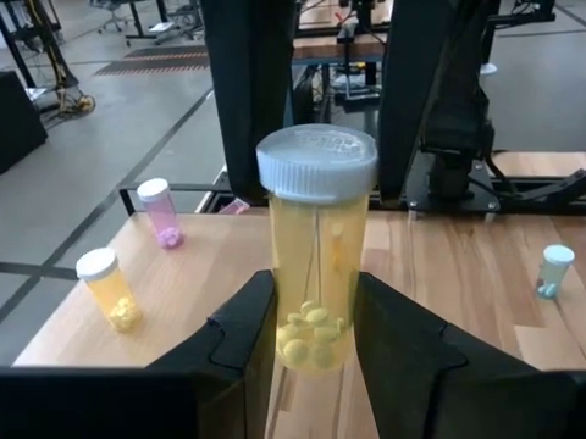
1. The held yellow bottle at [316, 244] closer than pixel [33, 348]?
yes
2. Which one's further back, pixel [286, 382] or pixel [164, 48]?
pixel [164, 48]
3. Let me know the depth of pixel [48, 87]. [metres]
roughly 3.55 metres
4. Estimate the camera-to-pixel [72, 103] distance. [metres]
roughly 3.40 metres
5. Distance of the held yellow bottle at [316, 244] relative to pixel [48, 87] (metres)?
roughly 4.30 metres
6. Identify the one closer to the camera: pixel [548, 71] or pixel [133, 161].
pixel [133, 161]
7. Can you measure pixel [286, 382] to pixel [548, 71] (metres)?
roughly 3.63 metres
